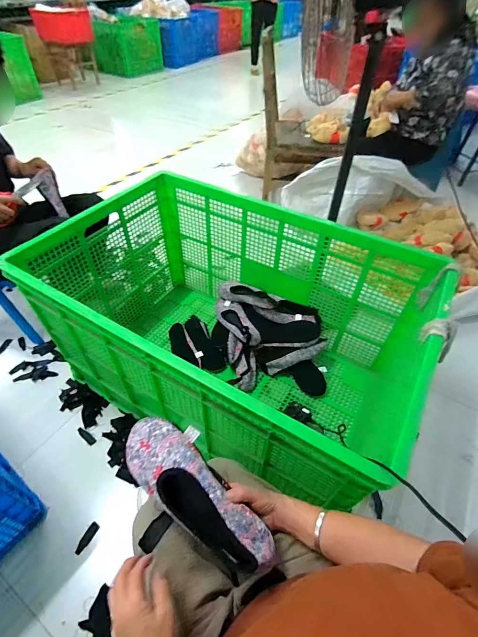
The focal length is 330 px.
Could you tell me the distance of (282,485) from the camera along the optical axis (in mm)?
734

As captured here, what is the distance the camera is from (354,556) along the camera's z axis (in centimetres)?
43.1

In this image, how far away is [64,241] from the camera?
0.98 meters

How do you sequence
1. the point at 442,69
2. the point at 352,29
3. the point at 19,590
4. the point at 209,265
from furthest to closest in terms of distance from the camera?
the point at 442,69 > the point at 209,265 > the point at 352,29 > the point at 19,590

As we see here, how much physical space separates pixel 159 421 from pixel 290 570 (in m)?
0.29

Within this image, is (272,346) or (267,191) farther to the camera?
(267,191)

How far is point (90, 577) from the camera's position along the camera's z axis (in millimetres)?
805

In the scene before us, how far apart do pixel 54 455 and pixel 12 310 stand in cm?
60.9

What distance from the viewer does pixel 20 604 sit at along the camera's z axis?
75.2 centimetres

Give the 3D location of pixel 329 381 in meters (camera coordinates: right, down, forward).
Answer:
(0.342, 0.239, 1.227)

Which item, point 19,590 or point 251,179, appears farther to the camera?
point 251,179

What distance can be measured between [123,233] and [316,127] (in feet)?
4.24

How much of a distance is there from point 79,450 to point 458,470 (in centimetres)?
123.5

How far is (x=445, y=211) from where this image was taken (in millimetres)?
1854

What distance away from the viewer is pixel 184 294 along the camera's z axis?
5.146 feet

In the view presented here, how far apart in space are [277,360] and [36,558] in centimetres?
89.5

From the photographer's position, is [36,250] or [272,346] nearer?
[36,250]

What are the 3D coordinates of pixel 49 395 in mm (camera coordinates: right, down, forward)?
(-680, 279, 1143)

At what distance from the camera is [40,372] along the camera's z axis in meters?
1.22

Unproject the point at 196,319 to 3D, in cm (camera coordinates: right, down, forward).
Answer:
(-18.4, 0.6, 140.1)

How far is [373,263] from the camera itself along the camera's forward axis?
1.01 meters

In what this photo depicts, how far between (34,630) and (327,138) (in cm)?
218.2

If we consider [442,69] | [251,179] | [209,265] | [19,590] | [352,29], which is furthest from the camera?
[251,179]
